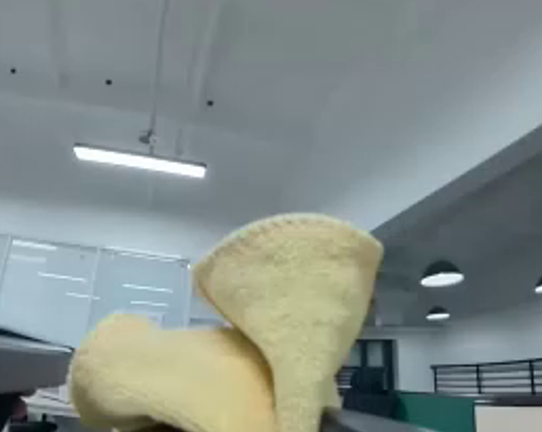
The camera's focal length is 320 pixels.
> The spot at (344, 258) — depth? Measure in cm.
Around 11 cm.
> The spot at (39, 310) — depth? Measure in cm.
Around 277 cm.
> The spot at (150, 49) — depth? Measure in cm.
Around 263 cm.
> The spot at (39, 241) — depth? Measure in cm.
Around 309 cm.
